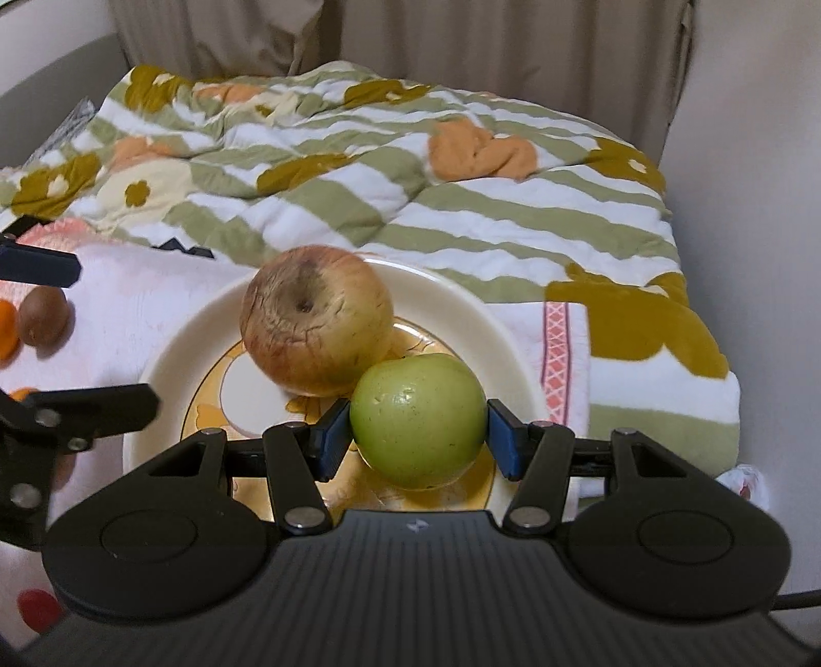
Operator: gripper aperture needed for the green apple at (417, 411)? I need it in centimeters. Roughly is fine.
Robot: roughly 5 cm
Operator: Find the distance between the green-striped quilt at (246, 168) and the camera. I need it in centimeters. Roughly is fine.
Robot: Around 67 cm.
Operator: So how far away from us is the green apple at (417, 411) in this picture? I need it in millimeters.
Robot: I'd say 117 mm.
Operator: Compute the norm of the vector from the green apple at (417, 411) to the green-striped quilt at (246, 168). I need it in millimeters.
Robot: Around 721 mm, point to point.
